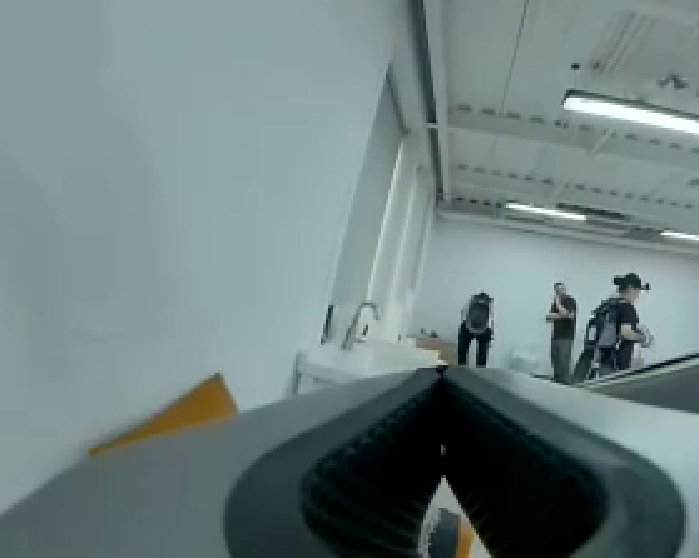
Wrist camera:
Operator: Please estimate how far the spot at [314, 461] lies from the spot at [341, 8]. (in inches) Roughly is fine. Write numbers in words.
Robot: fifty-five inches
Operator: Please estimate how far the spot at [181, 81] lies from the spot at [610, 81]. (in inches) Roughly is fine. Write numbers in words.
Robot: one hundred twelve inches
Operator: Please estimate how far the spot at [382, 56] lies from the spot at [329, 356]. (in inches) Roughly is fine. Write numbers in words.
Robot: fifty-six inches
Operator: From the viewpoint of this shot, is the spot at [314, 461] under 7.5 inches away?
Robot: yes
Operator: Looking at this photo, what's the depth of the spot at [610, 81], in inches? Roughly is fine. Write numbers in words.
Robot: eighty-two inches
